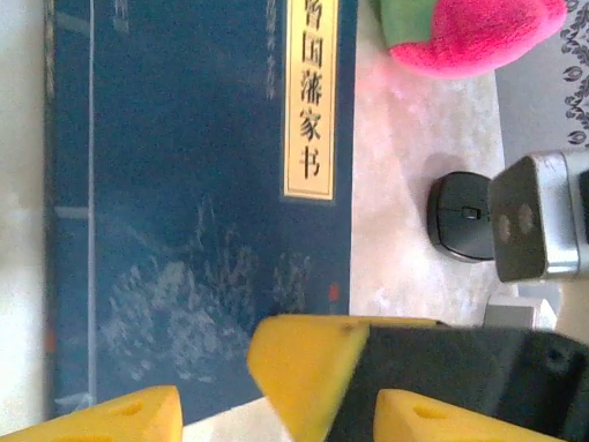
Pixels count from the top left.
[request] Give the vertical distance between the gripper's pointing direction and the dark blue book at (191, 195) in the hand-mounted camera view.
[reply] 0.9 inches up.
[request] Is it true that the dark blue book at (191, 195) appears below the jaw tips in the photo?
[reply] No.
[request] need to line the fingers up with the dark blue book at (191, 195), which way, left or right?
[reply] Left.
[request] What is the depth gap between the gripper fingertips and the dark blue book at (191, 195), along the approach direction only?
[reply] 2.6 inches.
